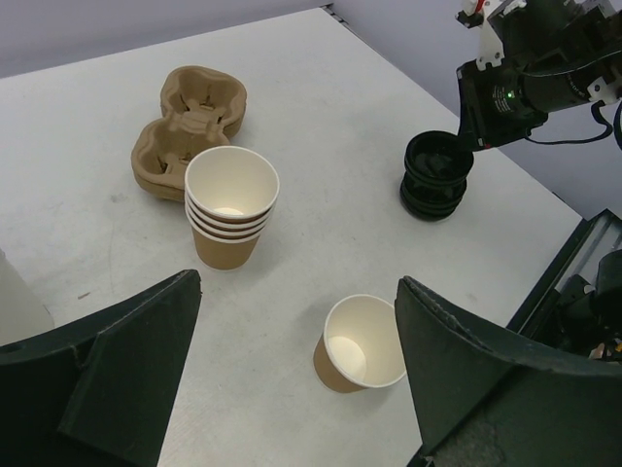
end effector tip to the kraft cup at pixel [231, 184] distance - 28.0 centimeters.
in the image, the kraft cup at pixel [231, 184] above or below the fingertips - Above.
